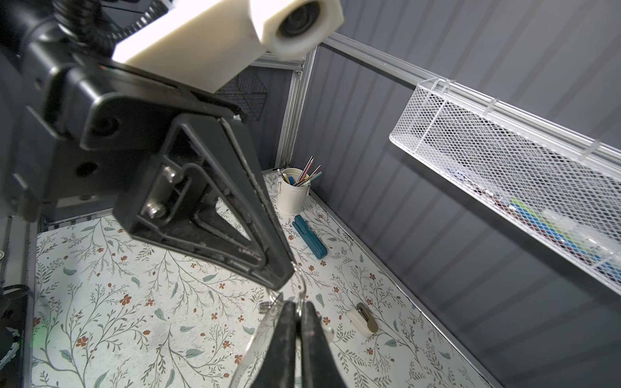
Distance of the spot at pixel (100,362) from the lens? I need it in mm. Roughly 368 mm.
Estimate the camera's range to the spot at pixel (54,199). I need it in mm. The camera is 86 mm from the spot at pixel (54,199).
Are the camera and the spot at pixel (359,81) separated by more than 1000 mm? No.
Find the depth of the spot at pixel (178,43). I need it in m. I'd say 0.100 m.
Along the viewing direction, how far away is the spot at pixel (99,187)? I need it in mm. 98 mm, roughly.
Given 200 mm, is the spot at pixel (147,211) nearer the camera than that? Yes.
